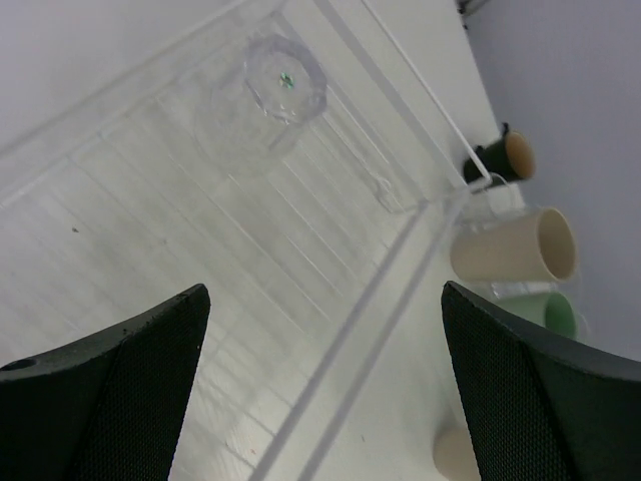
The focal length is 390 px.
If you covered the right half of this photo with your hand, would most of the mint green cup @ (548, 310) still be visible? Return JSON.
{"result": "no"}
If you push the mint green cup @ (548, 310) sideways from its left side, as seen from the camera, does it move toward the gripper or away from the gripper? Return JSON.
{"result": "away from the gripper"}
